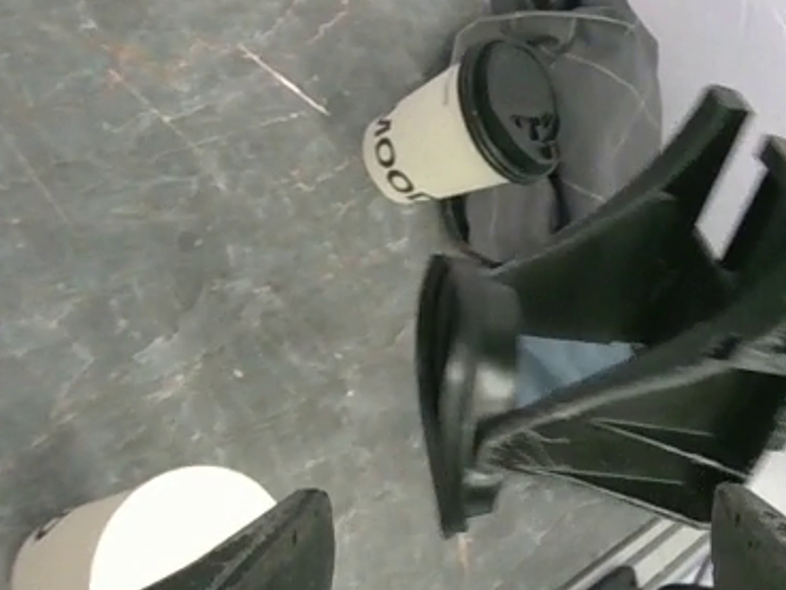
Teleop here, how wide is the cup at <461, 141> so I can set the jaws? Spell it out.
seven centimetres
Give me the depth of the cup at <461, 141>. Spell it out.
fifty-four centimetres
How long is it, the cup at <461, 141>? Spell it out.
thirteen centimetres
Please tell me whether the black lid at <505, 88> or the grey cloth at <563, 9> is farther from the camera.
the grey cloth
